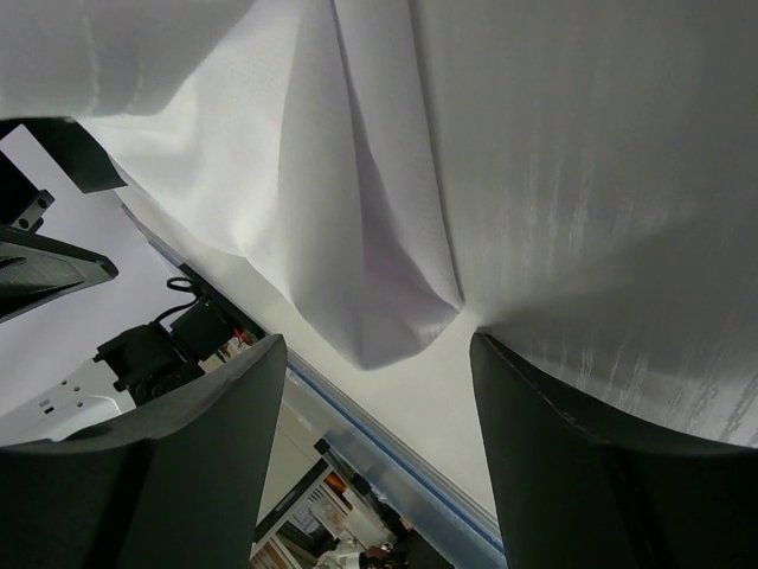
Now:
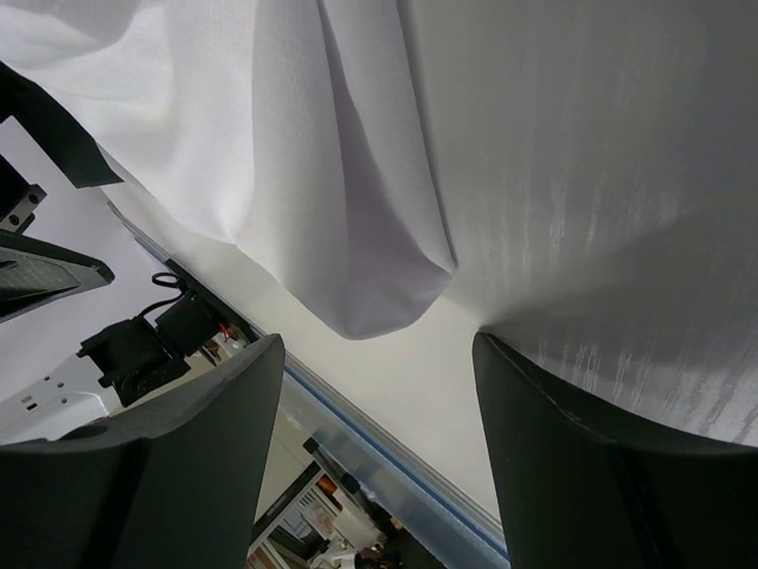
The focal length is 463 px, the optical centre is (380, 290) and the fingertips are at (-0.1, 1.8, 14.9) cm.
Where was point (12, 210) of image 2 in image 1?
[21, 214]
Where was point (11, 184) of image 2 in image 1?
[20, 189]
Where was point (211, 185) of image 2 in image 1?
[227, 207]
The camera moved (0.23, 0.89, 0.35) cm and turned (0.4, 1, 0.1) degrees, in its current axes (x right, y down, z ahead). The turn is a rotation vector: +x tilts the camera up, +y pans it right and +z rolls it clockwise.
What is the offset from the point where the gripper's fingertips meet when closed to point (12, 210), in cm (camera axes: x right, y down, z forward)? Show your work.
In image 1: (21, 214)
Lens distortion: small
Corrected for the turn = (21, 214) rotated by (-0.4, -1, -0.1) degrees = (8, 217)
Shift in y = 217 - 210 = 7 px, too small to triangulate
Depth ≈ 26.4 cm
Right of the camera ≈ -21.2 cm
Down from the camera ≈ -4.6 cm
From the fingertips = (right, down, depth) - fingertips = (-21.2, -4.6, 26.4) - (-0.1, 1.8, 14.9) = (-21.1, -6.4, 11.5) cm
Between the fingers? no
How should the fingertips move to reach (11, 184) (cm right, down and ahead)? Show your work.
In image 1: (20, 189)
Lens distortion: small
Corrected for the turn = (20, 189) rotated by (-0.4, -1, -0.1) degrees = (7, 192)
Shift in y = 192 - 184 = 8 px, too small to triangulate
Depth ≈ 27.2 cm
Right of the camera ≈ -22.0 cm
Down from the camera ≈ -6.3 cm
From the fingertips = (right, down, depth) - fingertips = (-22.0, -6.3, 27.2) - (-0.1, 1.8, 14.9) = (-21.9, -8.1, 12.3) cm
Between the fingers? no
